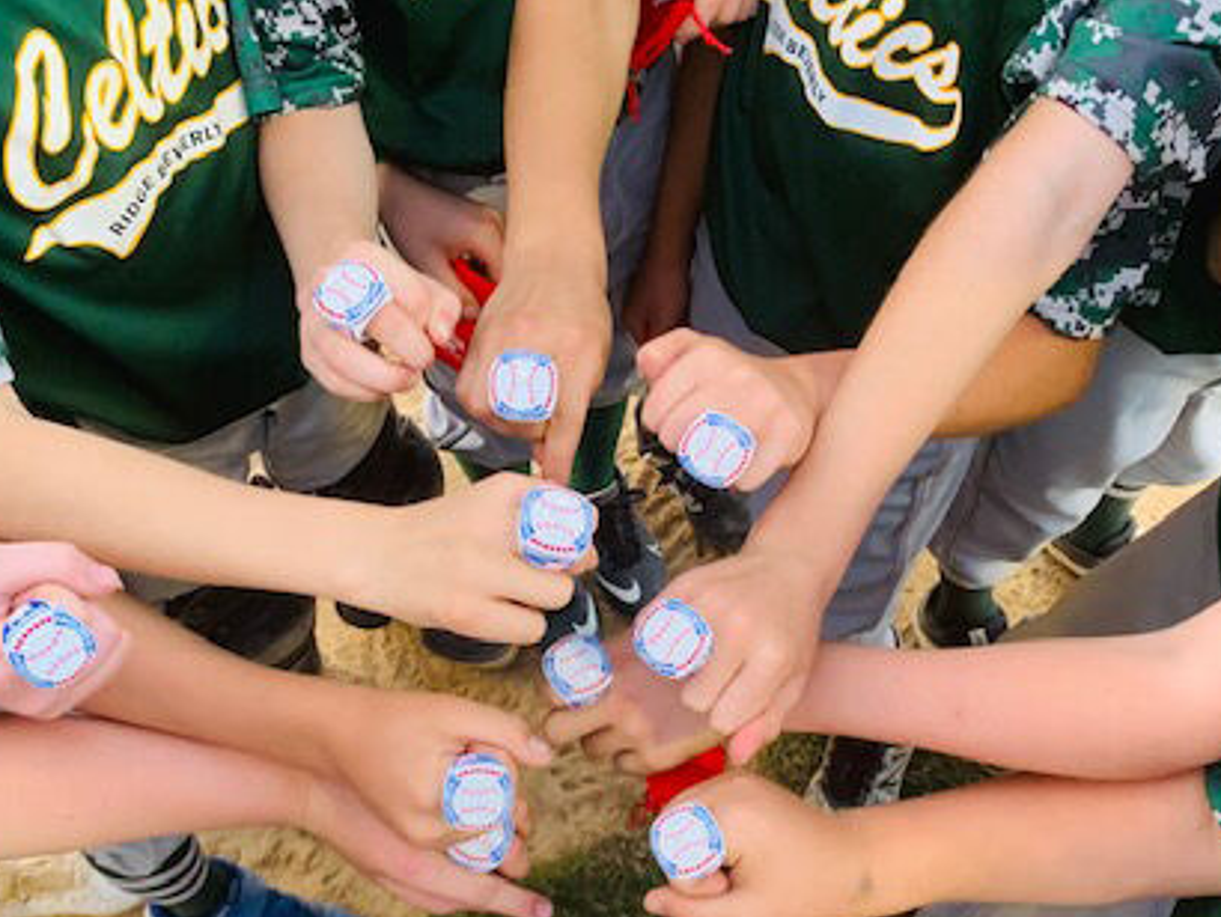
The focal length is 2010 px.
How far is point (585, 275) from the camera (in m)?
1.278
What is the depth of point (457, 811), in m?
1.173
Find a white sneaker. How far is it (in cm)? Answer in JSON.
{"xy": [34, 897], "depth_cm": 170.7}
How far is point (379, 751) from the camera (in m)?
1.194
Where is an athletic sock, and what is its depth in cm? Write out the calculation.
Location: (177, 882)
Edges: (90, 864), (233, 891)
Size in the image = √((233 - 90)² + (891 - 864)²) = 146 px
Real size ≈ 11.6 cm
Distance = focal length · real size / size in the image = 2010 · 11.6 / 146 = 159.7 cm
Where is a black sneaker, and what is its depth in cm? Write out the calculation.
Location: (388, 486)
Edges: (349, 623), (406, 418)
Size in the image = √((406 - 349)² + (623 - 418)²) = 213 px
Real size ≈ 18.2 cm
Distance = focal length · real size / size in the image = 2010 · 18.2 / 213 = 171.7 cm
